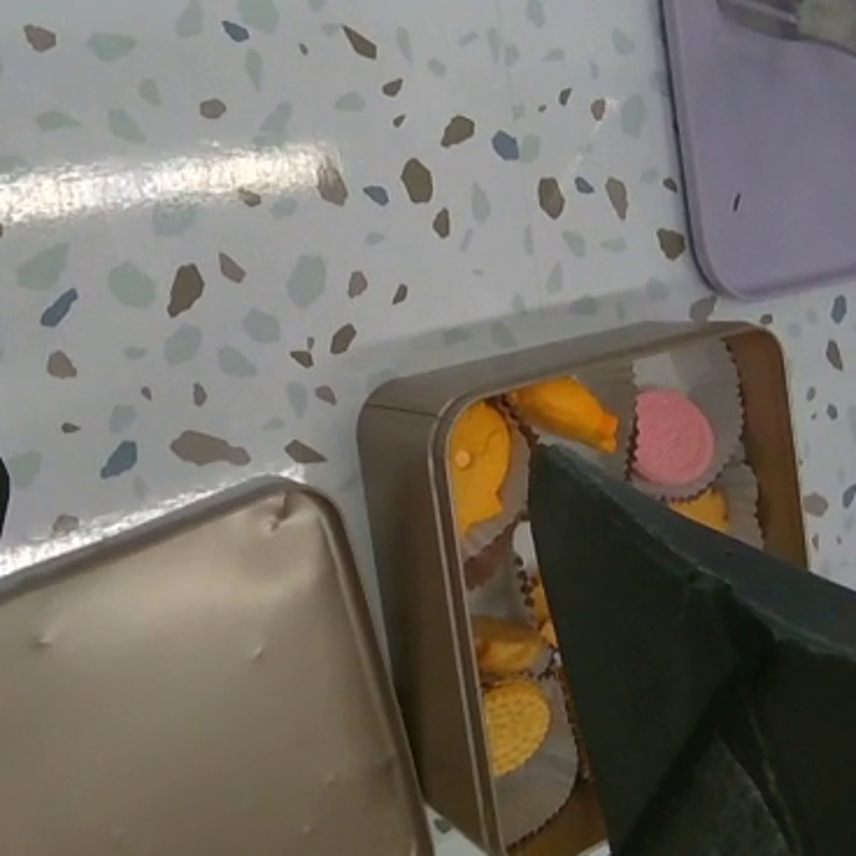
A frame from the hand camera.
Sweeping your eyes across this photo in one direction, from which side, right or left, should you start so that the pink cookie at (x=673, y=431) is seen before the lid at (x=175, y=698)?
Right.
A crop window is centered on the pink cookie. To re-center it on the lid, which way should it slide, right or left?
Left.
